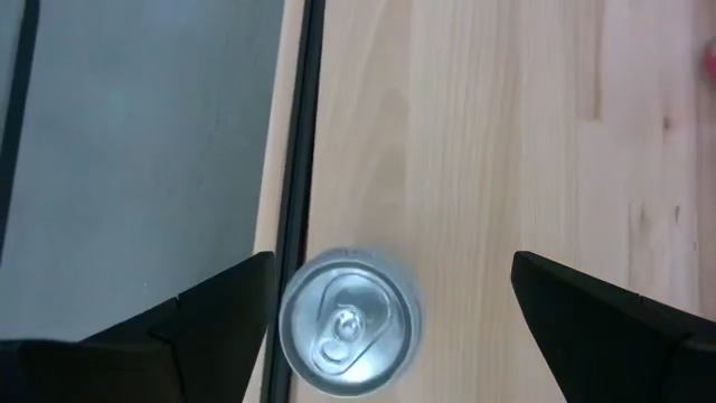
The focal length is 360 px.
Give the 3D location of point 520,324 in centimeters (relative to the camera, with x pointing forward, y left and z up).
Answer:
(25.1, -11.1, -8.2)

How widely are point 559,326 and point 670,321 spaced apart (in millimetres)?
24

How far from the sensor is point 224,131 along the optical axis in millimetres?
1217

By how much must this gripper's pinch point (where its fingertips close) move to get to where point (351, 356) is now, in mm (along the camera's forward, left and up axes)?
(34, 14, -41)

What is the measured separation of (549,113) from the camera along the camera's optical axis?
0.270 m

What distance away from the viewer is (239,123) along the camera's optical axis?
1214 millimetres

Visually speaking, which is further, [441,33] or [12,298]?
[12,298]

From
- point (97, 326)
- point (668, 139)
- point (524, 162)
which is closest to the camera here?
point (524, 162)

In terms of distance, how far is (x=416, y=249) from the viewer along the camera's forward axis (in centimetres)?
26.5

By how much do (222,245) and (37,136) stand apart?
819mm

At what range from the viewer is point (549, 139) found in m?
0.268

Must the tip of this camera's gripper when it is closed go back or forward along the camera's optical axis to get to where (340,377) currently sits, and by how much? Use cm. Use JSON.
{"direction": "forward", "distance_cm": 3.5}

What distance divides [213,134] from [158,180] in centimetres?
24.4

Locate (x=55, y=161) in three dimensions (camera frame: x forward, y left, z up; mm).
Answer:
(1270, 1086, 157)

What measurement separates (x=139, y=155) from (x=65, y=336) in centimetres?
64.7

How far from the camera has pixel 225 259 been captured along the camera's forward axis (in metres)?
1.160

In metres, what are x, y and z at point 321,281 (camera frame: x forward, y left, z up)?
(0.148, 0.016, -0.031)

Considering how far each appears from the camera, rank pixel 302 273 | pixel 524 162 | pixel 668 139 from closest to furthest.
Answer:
1. pixel 302 273
2. pixel 524 162
3. pixel 668 139

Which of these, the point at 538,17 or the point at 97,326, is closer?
the point at 538,17

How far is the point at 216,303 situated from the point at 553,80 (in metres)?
0.290

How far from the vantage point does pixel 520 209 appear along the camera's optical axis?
0.263 metres

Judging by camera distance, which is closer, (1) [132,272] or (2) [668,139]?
(2) [668,139]

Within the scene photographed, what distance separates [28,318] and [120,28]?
41.59 inches

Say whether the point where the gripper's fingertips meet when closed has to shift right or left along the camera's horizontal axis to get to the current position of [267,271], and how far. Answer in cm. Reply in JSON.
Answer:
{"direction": "left", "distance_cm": 3.6}

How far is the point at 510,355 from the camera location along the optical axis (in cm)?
24.8

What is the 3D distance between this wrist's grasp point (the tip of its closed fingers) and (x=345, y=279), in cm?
4.3

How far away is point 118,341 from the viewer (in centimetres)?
5.7
